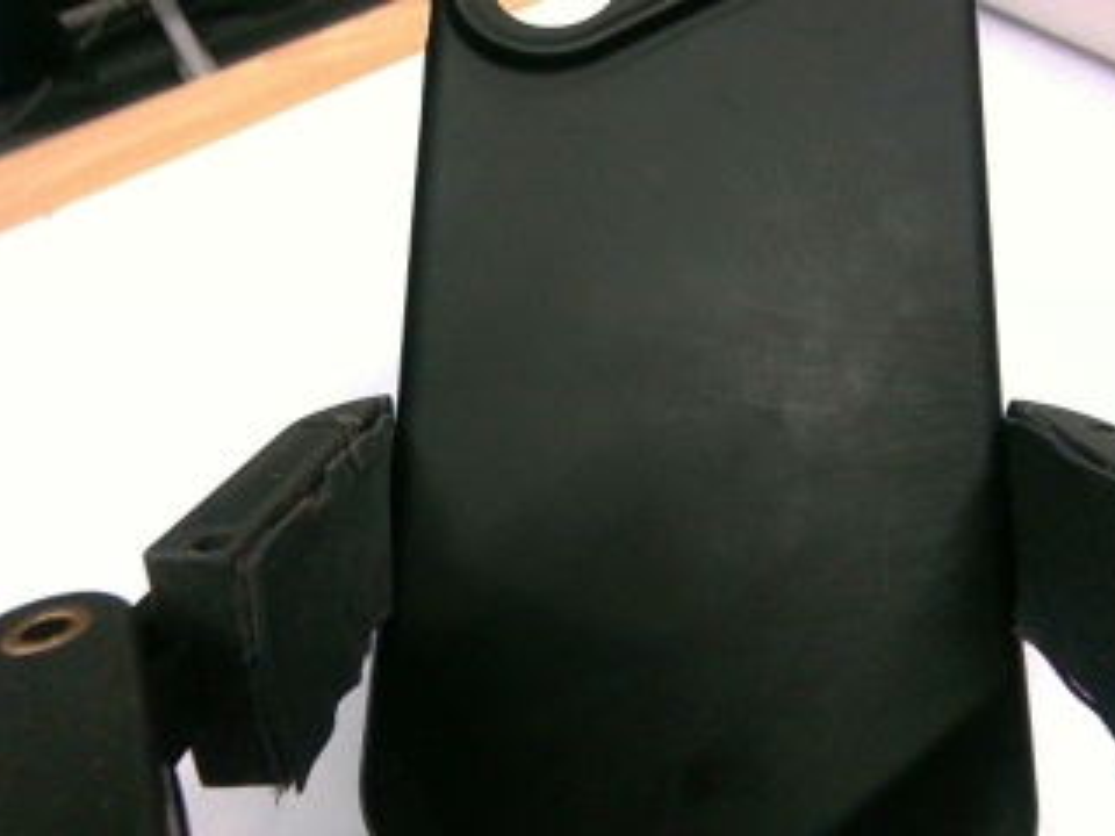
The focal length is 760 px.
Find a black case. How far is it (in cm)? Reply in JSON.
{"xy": [698, 653], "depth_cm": 9.0}
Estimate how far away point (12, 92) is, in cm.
147.1
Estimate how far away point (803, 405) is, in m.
0.094
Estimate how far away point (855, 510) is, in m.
0.091
